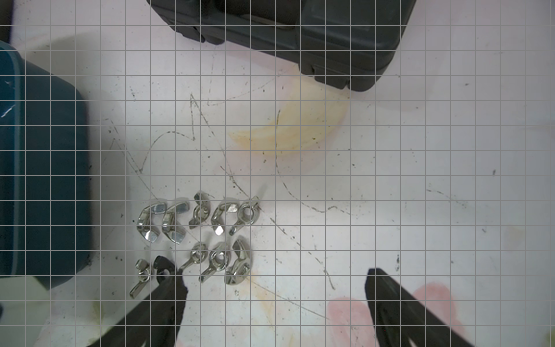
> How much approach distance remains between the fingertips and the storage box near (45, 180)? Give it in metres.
around 0.094 m
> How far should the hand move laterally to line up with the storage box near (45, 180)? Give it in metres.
0.217 m left
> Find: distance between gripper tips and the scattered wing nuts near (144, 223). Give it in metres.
around 0.167 m
